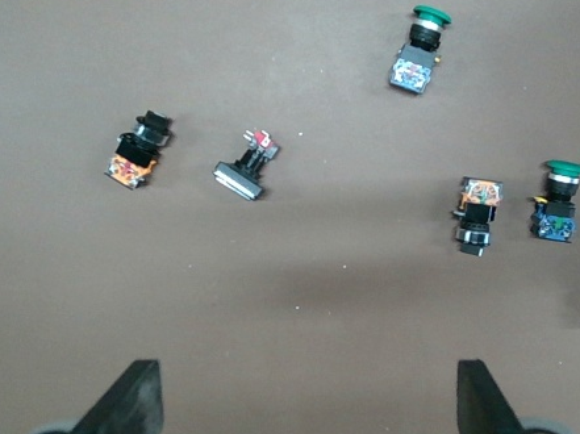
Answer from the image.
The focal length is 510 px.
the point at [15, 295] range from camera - 57.5 cm
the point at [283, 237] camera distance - 53.3 cm
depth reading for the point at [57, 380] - 58.9 cm
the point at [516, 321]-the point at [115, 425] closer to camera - The point at [115, 425]
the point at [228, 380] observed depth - 56.8 cm
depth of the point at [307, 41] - 49.6 cm
